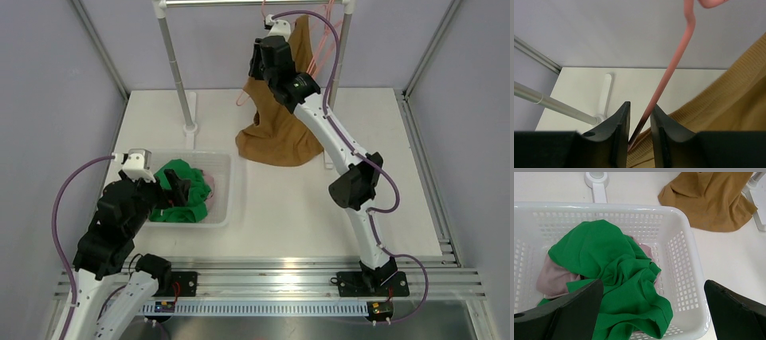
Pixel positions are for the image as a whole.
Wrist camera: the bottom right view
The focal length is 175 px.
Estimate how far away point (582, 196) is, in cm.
45.1
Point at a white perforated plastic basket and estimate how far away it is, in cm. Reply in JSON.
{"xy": [684, 250], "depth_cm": 36.6}
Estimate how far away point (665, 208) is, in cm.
36.7
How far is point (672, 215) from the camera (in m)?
0.375
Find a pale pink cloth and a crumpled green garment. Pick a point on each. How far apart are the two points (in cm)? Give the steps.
Pale pink cloth: pixel (551, 278), depth ≈ 32.3 cm
Crumpled green garment: pixel (612, 267), depth ≈ 28.7 cm
Gap in the image plane ≈ 12.6 cm
Depth gap = 32.3 − 28.7 = 3.6 cm
Distance = √(gap in the image plane² + depth gap²) = √(12.6² + 3.6²) = 13.1 cm
